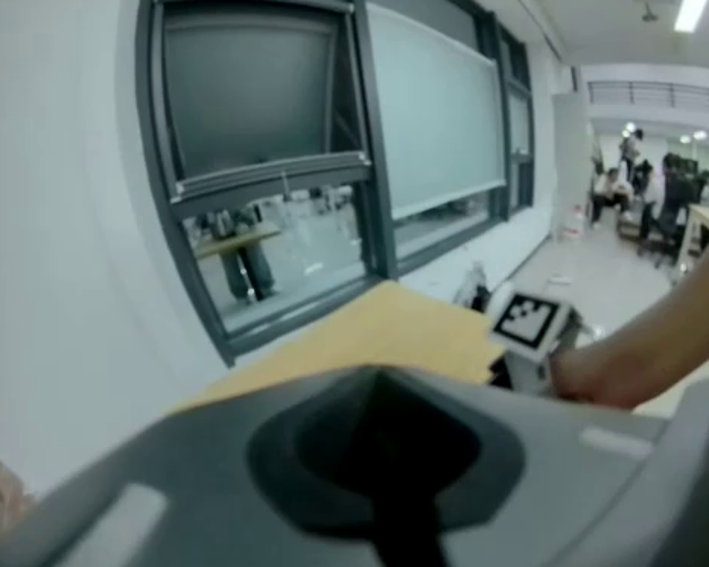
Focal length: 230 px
Q1. Camera-to-spot at pixel (550,155) range?
A1. 1.69 m

Q2. Work out how far the spot at pixel (250,198) is from the camera's viewpoint.
A2. 0.76 m

Q3. farther from camera: the spot at pixel (585,195) or the spot at pixel (539,192)?
A3. the spot at pixel (539,192)

Q4. How far away does the spot at pixel (256,88) sit from the point where this was shot?
A4. 0.76 m

Q5. Are the camera and the spot at pixel (340,151) more than 0.6 m apart?
A5. yes

Q6. How far away does the spot at pixel (487,202) sit from the point where this was shot?
A6. 1.87 m

Q7. How distant is the spot at pixel (539,192) from the spot at pixel (487,202)?
A7. 0.85 m

